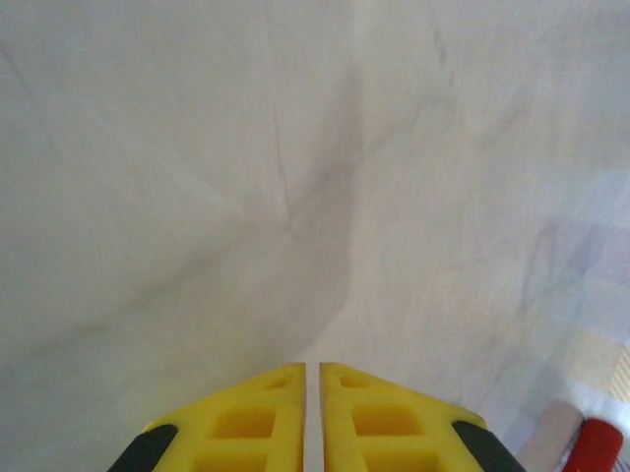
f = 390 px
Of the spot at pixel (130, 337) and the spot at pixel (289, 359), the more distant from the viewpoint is the spot at pixel (289, 359).
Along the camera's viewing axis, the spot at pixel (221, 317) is 0.083 meters out.
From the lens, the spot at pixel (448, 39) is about 0.109 meters away.
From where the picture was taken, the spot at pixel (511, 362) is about 0.222 meters away.
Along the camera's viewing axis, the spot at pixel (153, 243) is 0.069 meters out.
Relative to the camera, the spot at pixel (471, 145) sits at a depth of 0.131 meters.
